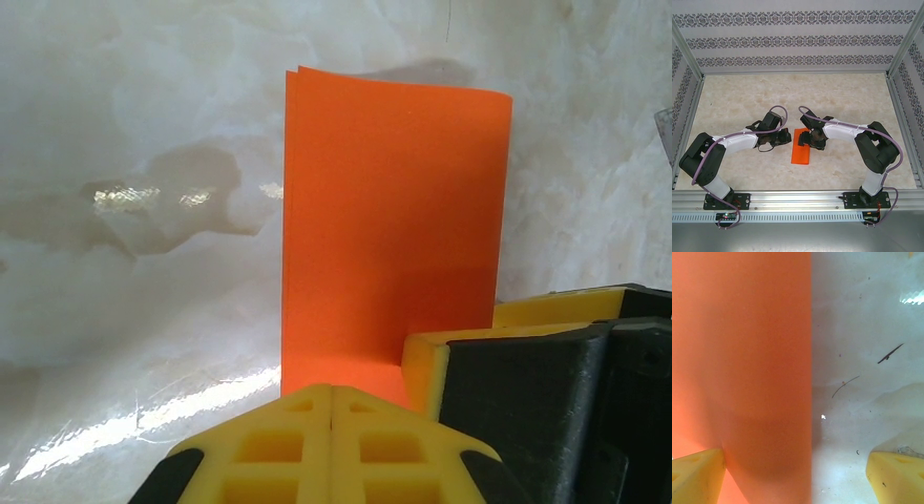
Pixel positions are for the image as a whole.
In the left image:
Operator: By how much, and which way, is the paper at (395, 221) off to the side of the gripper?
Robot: 2.3 cm right, more or less.
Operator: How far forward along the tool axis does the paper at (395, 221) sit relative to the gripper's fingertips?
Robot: About 7.5 cm along the axis.
